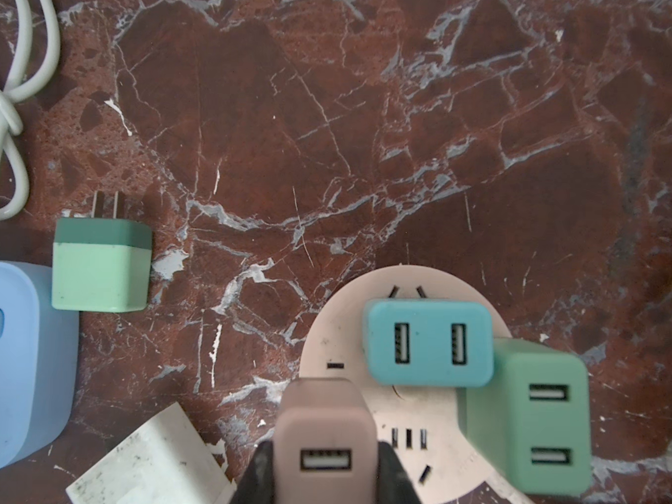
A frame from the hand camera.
Is the teal plug at (428, 342) on the right-hand or left-hand side of the pink plug at (323, 461) in this picture?
right
What depth direction, closer to the camera or farther from it, takes the round pink power strip to the green plug at (531, 419)?
closer
How do I get the green plug at (531, 419) to the location of the teal plug at (428, 342)? Answer in camera directions: left/right, up/down, forward/back.
31 millimeters to the left, 22 millimeters up, 4 millimeters forward
Which side of the image would the round pink power strip move toward on its way to the green plug at (531, 419), the left or the right?
right
Up or down in the image: which way must the pink plug at (323, 461) move to reach the round pink power strip?
up
